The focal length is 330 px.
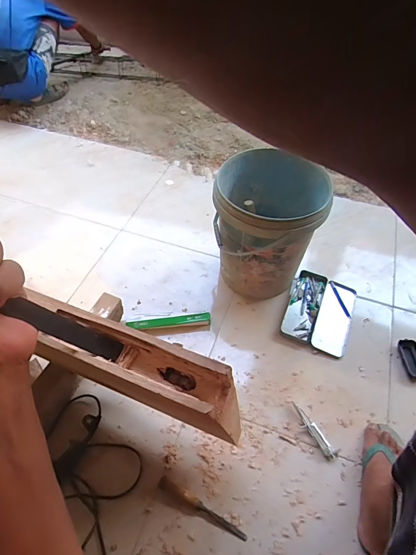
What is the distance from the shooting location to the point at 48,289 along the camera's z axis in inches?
42.49

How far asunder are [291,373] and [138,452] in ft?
1.490

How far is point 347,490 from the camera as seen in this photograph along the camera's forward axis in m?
0.766

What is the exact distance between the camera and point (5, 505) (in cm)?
20.4

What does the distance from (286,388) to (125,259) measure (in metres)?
0.689

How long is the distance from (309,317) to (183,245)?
0.522 meters

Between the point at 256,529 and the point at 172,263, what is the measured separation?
79.0cm

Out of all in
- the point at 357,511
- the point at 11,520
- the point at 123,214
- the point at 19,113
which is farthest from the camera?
the point at 19,113

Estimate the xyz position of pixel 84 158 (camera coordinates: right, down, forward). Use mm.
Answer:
(-579, -559, 1540)

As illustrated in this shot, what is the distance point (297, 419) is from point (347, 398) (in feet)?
0.518

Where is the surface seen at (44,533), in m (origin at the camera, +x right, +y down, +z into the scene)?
(-0.107, 0.167, 0.215)

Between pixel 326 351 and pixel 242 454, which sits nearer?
pixel 242 454

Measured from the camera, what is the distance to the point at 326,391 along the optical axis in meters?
0.908

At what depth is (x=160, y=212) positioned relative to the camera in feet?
4.431

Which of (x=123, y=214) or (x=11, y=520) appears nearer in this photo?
(x=11, y=520)

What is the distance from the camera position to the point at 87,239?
1240 millimetres

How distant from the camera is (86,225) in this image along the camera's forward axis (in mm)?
1282

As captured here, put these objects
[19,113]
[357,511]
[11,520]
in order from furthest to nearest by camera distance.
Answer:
1. [19,113]
2. [357,511]
3. [11,520]

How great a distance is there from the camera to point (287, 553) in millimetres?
695

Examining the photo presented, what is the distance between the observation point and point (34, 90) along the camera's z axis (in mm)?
1689

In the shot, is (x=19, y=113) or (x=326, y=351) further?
(x=19, y=113)

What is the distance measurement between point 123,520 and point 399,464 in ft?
1.943

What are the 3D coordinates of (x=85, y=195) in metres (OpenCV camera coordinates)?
(-0.516, -0.347, 1.389)
